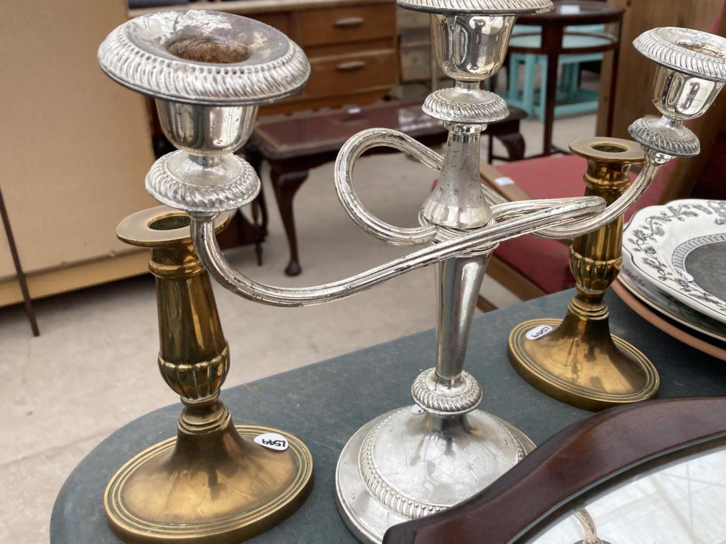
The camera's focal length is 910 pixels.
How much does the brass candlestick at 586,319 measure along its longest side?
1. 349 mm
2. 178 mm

2

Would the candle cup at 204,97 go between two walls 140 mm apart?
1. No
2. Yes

2

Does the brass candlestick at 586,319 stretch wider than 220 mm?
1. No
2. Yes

1

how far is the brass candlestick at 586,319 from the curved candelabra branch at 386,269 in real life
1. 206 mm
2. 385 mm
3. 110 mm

1

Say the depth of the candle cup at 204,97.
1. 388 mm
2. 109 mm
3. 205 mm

1

